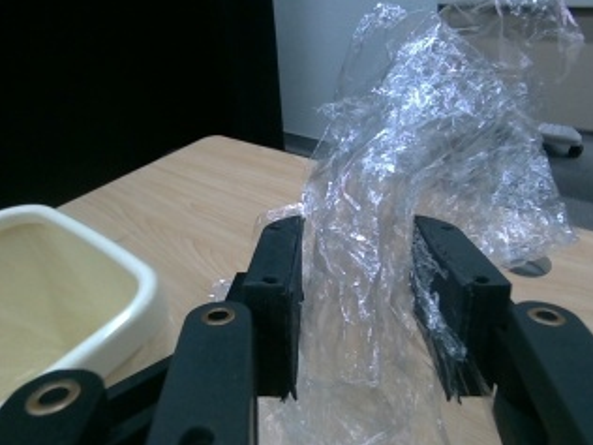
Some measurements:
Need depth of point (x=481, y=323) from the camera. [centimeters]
That's 6.9 centimeters.
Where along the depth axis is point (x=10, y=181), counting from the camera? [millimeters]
It's 1035 millimeters away.
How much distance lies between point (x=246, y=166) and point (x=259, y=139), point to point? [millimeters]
Roughly 1095 millimeters in a straight line.
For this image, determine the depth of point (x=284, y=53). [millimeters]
Estimated at 1838 millimeters.
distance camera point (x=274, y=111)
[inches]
About 68.0 inches from the camera.
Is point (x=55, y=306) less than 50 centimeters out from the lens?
yes
